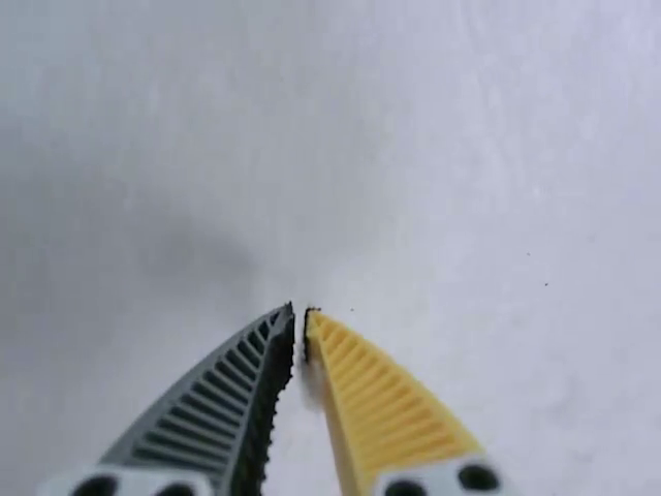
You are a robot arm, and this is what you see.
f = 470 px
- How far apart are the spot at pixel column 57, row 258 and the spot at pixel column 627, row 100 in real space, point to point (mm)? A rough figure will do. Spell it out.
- one hundred eighty-two millimetres
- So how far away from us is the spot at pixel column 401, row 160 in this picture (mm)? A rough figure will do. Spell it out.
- one hundred forty-two millimetres
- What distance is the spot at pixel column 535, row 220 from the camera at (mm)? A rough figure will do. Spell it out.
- one hundred fifty millimetres
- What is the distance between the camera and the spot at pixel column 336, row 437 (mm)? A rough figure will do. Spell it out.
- ninety-four millimetres
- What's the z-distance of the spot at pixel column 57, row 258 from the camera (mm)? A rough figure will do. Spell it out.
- one hundred twenty-five millimetres
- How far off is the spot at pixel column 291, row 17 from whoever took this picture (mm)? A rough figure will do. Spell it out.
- one hundred thirty-five millimetres
